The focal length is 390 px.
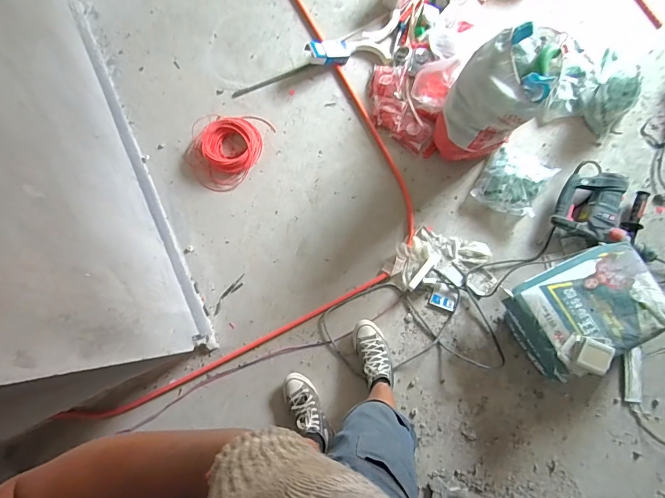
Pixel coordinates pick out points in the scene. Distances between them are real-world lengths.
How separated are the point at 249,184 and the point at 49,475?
4.389 ft

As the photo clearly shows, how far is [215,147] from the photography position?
1.538m

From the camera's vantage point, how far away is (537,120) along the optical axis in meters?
1.541

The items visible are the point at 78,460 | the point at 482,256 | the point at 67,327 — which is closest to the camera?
the point at 78,460

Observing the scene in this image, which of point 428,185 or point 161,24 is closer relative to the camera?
point 428,185

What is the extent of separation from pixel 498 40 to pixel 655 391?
127.3 centimetres

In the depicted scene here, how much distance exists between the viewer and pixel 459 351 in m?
1.381

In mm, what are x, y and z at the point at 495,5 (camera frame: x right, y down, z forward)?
(682, -1021, 1635)

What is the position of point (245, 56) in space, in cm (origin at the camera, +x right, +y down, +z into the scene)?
(-37.3, -82.2, 166.3)

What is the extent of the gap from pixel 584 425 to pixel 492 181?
2.947 ft

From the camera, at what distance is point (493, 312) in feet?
4.529

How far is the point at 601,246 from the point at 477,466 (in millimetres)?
843

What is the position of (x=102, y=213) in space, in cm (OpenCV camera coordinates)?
(-61.7, -9.4, 104.8)

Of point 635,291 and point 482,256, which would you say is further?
point 482,256

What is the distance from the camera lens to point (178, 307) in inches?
49.27

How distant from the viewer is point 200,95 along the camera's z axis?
1636 millimetres

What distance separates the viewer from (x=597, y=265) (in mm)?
1237

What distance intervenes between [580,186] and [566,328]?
0.560 metres

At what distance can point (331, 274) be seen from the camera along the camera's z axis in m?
1.451

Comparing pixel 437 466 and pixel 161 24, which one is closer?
pixel 437 466

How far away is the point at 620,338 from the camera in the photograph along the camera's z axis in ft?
3.900

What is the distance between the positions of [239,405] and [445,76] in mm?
1395

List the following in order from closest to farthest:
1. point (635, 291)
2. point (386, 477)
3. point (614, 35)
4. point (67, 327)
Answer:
point (386, 477), point (67, 327), point (635, 291), point (614, 35)
